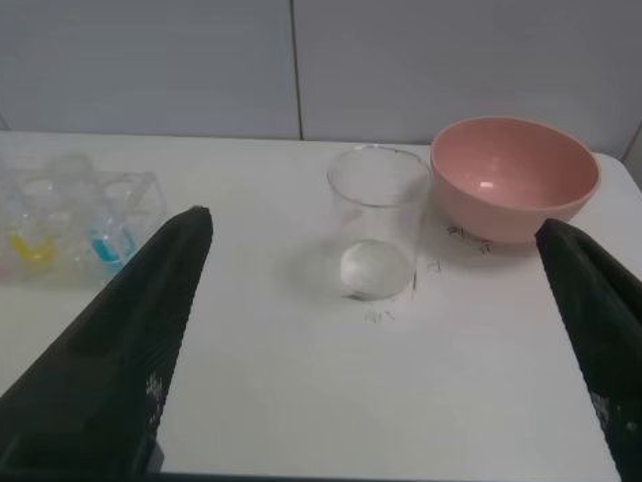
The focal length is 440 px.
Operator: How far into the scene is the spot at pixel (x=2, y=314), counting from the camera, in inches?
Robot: 15.0 inches
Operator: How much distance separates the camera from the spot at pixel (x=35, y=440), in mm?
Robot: 63 millimetres
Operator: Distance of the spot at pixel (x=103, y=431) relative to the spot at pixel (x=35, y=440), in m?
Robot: 0.009 metres
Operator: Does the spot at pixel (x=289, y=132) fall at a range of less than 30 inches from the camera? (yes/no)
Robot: yes
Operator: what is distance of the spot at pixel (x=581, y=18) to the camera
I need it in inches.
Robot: 16.7 inches
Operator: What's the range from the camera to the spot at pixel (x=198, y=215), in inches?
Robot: 4.5 inches
